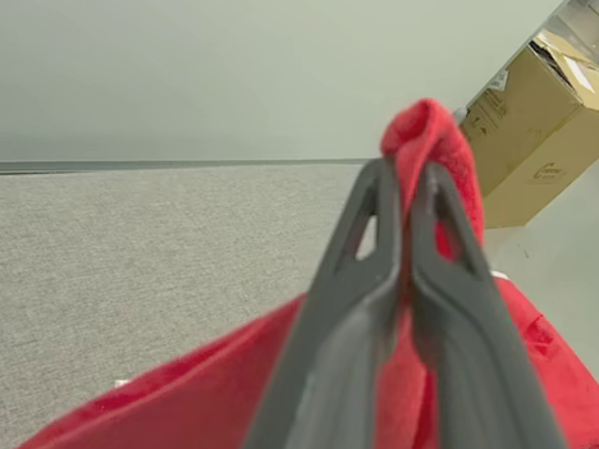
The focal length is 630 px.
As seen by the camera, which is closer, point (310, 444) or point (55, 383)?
point (310, 444)

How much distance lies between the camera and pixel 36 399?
30.5 cm

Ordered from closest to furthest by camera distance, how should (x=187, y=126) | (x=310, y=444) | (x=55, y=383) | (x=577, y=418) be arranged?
(x=310, y=444), (x=55, y=383), (x=577, y=418), (x=187, y=126)

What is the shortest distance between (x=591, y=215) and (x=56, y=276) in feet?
7.028

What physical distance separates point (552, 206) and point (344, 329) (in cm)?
211.2

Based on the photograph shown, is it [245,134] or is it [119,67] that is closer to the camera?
[119,67]

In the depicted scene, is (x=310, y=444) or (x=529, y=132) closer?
(x=310, y=444)

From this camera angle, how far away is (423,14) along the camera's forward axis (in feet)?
2.920

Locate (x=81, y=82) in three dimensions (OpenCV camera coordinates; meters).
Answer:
(-0.233, -0.154, 0.690)

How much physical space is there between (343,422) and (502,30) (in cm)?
109.8

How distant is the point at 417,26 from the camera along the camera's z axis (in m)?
0.905

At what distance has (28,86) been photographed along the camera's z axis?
0.662 meters

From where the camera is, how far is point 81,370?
1.065 feet

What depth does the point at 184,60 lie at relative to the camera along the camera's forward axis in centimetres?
73.9

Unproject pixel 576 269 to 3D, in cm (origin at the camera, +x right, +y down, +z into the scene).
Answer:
(83.4, 13.8, 182.5)

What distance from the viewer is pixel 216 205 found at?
1.538 feet

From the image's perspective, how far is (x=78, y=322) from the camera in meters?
0.342

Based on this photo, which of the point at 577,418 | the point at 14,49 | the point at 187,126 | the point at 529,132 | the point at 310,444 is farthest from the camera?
the point at 529,132

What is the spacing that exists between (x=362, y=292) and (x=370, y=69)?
35.33 inches

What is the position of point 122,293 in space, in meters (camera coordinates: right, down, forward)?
(-0.097, 0.037, 0.370)

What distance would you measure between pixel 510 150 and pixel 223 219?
929 millimetres

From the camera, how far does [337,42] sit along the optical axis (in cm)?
84.5

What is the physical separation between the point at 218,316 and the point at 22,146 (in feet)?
1.454
